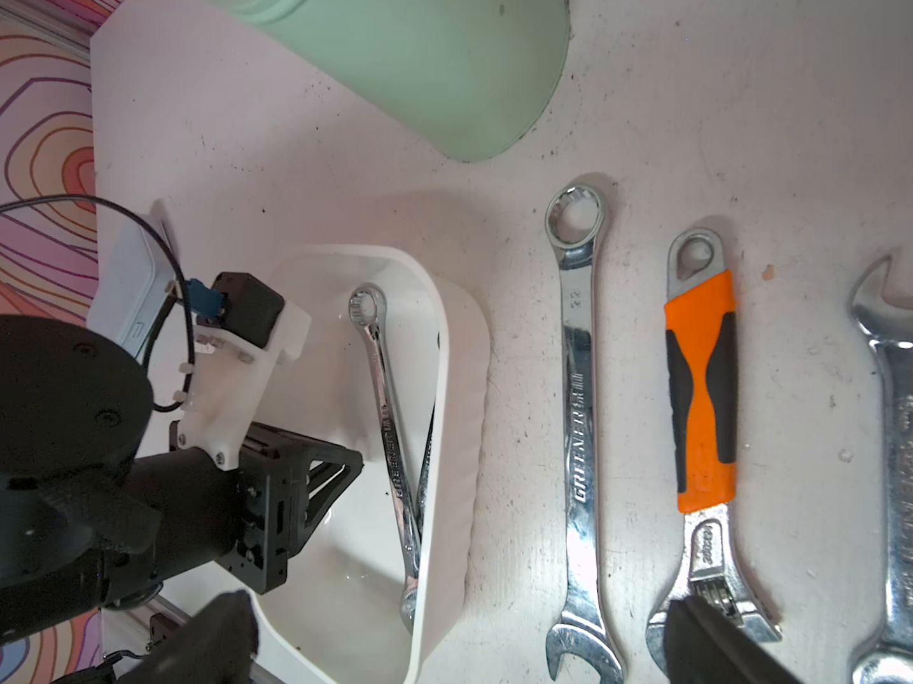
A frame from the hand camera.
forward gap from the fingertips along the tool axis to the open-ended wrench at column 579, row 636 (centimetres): 9.1
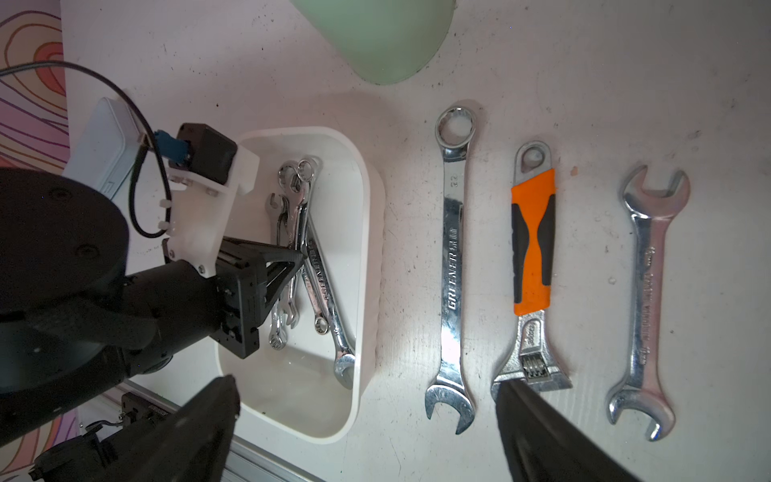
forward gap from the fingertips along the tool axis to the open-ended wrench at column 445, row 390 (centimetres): 9.9
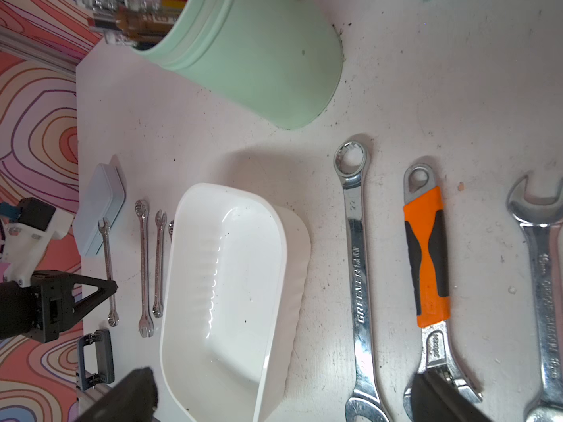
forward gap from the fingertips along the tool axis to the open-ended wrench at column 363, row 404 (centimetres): 9.5
